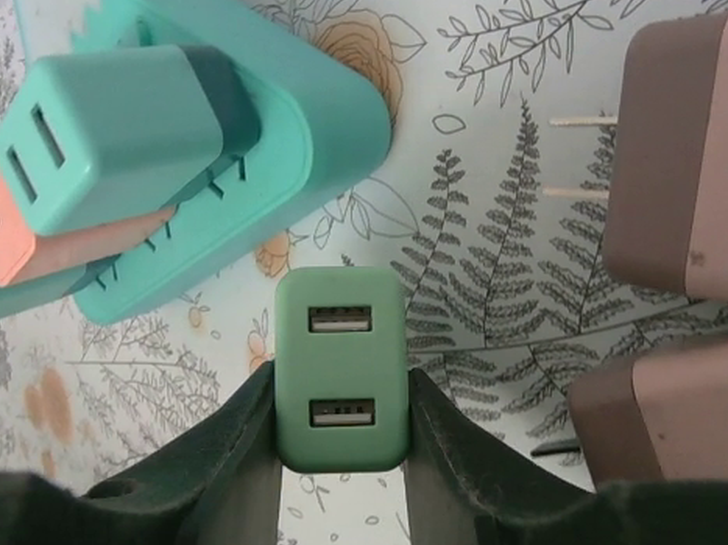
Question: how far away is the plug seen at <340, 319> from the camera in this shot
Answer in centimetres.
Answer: 11.9 cm

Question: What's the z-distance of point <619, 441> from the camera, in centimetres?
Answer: 10.2 cm

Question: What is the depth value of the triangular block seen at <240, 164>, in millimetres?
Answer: 156 mm

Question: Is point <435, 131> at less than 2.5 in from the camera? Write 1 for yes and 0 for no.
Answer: 0

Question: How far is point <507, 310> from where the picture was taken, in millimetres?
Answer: 145 mm

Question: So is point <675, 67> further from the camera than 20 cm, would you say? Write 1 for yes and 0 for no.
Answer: 0

